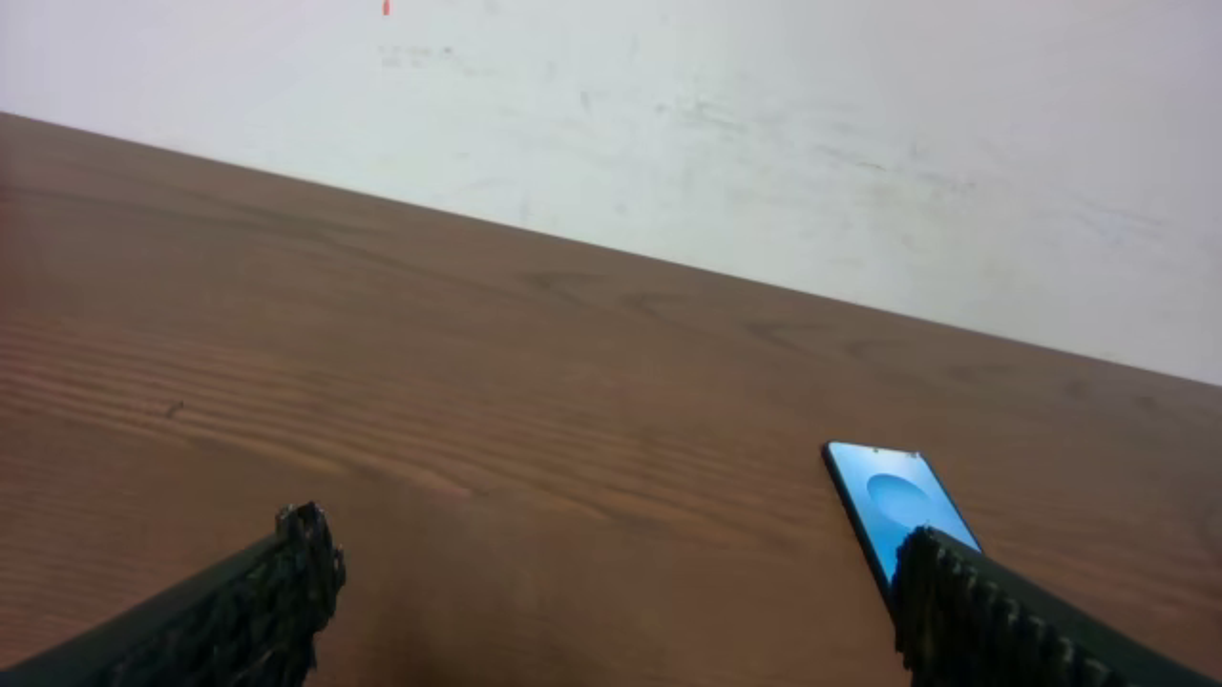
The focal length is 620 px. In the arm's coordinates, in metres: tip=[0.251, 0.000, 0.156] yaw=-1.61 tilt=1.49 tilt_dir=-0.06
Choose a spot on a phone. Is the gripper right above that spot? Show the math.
Phone: at (892, 495)
Spot straight below the gripper: below the picture
Error right in the picture ≈ 0.214 m
Error up in the picture ≈ 0.216 m
Picture right, in the arm's axes = (cos(yaw), sin(yaw)) = (cos(-1.61), sin(-1.61)) = (-0.039, -0.999)
Picture up, in the arm's axes = (-sin(yaw), cos(yaw)) = (0.999, -0.039)
Move = error right · picture right + error up · picture up = 0.214 · (-0.039, -0.999) + 0.216 · (0.999, -0.039) = (0.207, -0.222) m
Goal = tip + move = (0.251, 0.000) + (0.207, -0.222) = (0.458, -0.222) m
Distance to move = √(0.207² + (-0.222)²) = 0.304 m
Lined up (within 0.02 m)? 0.304 ≥ 0.02, so no
